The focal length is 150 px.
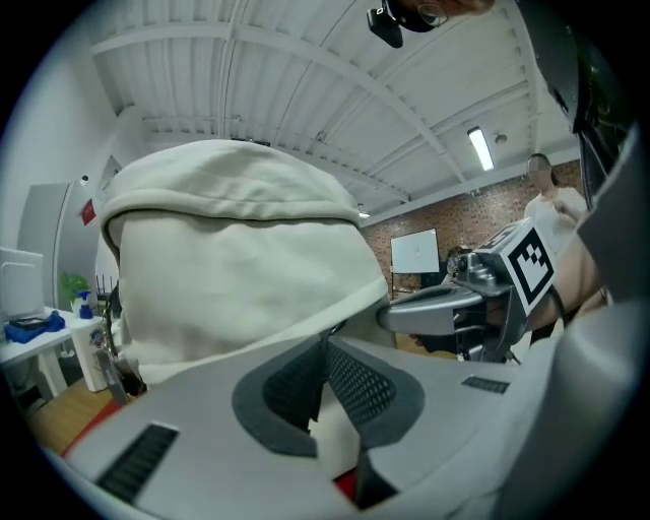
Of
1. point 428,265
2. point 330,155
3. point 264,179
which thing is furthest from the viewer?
point 428,265

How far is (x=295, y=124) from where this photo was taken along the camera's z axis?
1.736m

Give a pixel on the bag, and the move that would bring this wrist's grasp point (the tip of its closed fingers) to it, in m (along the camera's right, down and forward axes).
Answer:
(234, 264), offset (-0.079, -0.048, 0.000)

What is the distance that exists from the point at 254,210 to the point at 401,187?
14.374 feet

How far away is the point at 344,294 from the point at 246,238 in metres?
0.101

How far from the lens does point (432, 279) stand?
298.1cm

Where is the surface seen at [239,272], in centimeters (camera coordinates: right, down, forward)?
(-6.6, 1.2, 11.0)

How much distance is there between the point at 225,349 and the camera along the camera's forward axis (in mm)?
86

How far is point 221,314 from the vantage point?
9.1 centimetres

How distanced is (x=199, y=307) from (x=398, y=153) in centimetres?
330.6

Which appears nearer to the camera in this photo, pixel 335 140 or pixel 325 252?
pixel 325 252

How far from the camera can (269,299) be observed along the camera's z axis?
0.111 m

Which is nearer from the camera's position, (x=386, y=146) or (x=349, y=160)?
(x=386, y=146)

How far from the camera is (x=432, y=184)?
3.270 m

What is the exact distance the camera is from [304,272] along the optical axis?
0.131 metres

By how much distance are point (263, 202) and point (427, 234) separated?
12.109 feet

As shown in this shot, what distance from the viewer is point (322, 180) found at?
203mm

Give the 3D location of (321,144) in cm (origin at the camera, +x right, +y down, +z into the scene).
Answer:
(-4.7, -185.3, 218.2)
